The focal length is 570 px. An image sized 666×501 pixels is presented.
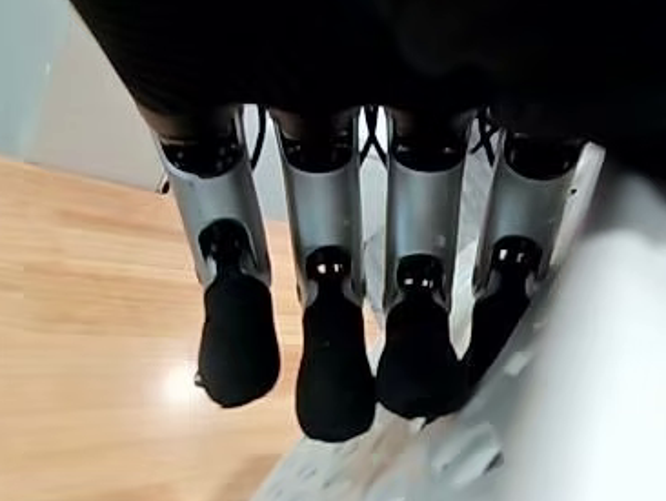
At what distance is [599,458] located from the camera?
5.2 centimetres

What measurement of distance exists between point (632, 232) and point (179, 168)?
78mm

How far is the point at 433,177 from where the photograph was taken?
11.1 cm

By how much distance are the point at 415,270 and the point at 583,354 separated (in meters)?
0.06

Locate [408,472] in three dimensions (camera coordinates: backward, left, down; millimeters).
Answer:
(-88, -12, 37)

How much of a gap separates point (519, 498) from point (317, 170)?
0.256ft

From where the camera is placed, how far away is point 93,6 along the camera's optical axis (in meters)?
0.07

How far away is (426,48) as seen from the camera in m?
0.07

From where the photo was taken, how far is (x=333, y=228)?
0.13 metres

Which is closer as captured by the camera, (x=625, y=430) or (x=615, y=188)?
(x=625, y=430)

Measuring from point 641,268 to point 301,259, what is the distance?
0.08 metres

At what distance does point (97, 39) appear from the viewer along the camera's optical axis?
0.08 meters

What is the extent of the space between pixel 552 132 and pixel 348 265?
0.224 ft

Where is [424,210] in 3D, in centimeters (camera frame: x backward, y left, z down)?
(-11.2, -1.8, -0.8)

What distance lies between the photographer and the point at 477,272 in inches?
4.64

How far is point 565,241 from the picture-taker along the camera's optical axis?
3.90 inches

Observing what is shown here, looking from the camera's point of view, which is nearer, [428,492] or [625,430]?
[625,430]

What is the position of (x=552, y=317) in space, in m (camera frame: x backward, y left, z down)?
(-0.071, -0.029, 0.009)

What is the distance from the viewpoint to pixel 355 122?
0.11m
